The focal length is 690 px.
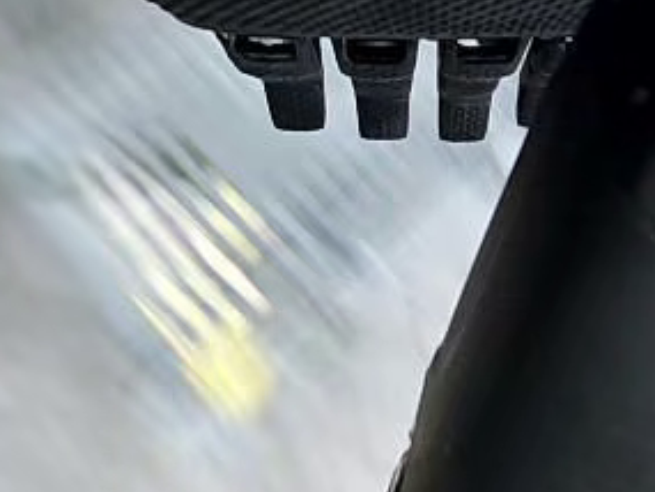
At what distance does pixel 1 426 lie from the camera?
865 millimetres

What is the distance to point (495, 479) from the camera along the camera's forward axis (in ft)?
0.241

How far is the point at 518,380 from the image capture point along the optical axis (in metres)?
0.067

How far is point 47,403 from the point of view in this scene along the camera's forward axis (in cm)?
89.1

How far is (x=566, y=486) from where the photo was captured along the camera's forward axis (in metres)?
0.068

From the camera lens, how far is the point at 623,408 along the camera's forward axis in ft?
0.201

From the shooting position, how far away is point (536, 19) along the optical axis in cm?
7.3

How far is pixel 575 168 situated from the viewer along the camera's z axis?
2.26 inches

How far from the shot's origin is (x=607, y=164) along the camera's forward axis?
54 millimetres
